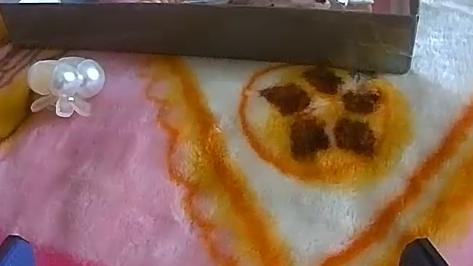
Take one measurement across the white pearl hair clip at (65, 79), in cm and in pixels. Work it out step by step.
Physical span ≈ 3.6 cm
Edge pixels: (63, 56), (70, 116)
Span in pixels = √((70 - 63)² + (116 - 56)²) = 60 px
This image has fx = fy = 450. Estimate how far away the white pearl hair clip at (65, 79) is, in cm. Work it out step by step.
Depth = focal length × physical span / span in pixels = 450 × 3.6 / 60 = 27.0 cm
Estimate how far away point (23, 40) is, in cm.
33.2
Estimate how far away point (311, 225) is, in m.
0.20
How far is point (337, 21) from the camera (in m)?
0.24
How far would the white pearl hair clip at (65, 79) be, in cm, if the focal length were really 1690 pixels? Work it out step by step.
Depth = focal length × physical span / span in pixels = 1690 × 3.6 / 60 = 101.4 cm
